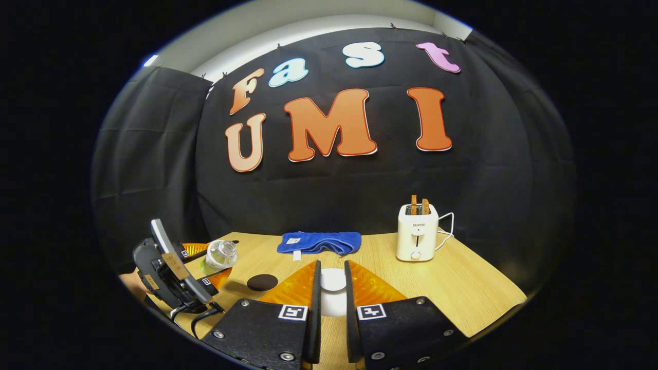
Checking: how far is pixel <252, 262> from my camera right now, in centimeters?
About 47.0 cm from the camera.
Need depth of pixel <324, 233> from the camera. Report lengths in centimeters.
63.7 cm.
Can you tell me which is farther away, pixel <450, 259> or pixel <282, 113>?
Farther: pixel <282, 113>
From the camera, how far is pixel <245, 92>, in centimeters?
About 67.6 cm from the camera.
Distance between pixel <271, 124> and pixel <324, 233> please
Report lengths in centimeters.
I'd say 57.9 cm.
Let me check the distance from pixel <252, 262> to pixel <306, 186>. Report lengths in centimeters.
About 38.4 cm apart.
What distance is pixel <306, 186> from the camera at, in centimeters?
Around 62.9 cm.
